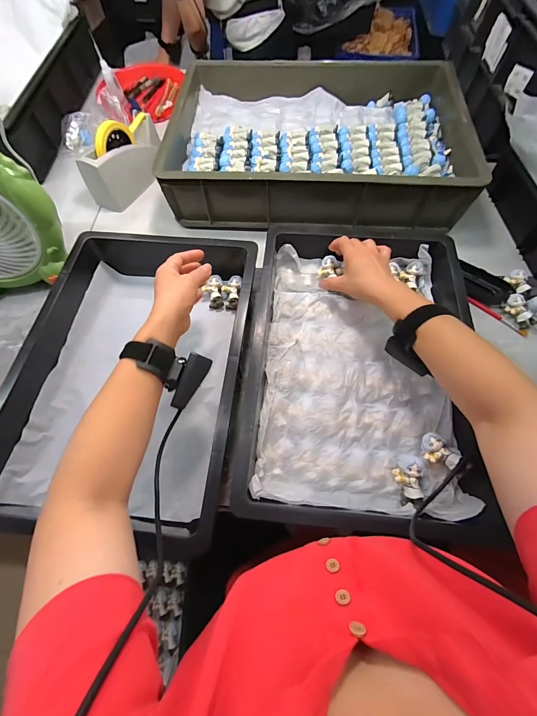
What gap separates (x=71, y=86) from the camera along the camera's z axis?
2.458 feet

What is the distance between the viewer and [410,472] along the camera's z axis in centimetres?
37.1

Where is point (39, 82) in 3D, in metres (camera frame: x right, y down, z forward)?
(-0.497, -0.599, 0.649)

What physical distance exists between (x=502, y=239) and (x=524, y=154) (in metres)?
0.134

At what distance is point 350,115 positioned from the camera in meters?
0.660

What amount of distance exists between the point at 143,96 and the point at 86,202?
0.374m

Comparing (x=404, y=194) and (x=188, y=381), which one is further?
(x=404, y=194)

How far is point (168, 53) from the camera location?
1.130 meters

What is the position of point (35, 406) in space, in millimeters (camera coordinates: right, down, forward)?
(-330, 69, 423)

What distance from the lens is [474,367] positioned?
29.9 centimetres

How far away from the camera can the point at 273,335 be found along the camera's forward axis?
0.470m

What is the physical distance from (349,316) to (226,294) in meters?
0.215

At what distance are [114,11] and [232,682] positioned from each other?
2481 mm

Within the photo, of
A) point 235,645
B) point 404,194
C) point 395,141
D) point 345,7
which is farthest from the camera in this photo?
point 345,7

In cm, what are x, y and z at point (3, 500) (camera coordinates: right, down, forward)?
(-34.6, 18.5, 39.0)

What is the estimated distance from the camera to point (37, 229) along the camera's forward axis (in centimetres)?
46.2

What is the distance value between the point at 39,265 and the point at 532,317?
820 millimetres

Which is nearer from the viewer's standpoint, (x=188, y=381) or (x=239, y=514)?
(x=239, y=514)

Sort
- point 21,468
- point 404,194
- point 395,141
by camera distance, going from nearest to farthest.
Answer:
1. point 21,468
2. point 404,194
3. point 395,141

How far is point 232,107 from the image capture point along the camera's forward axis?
68.2 centimetres

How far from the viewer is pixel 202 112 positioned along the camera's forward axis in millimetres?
681

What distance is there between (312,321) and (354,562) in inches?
13.11

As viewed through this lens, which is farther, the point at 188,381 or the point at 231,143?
the point at 231,143
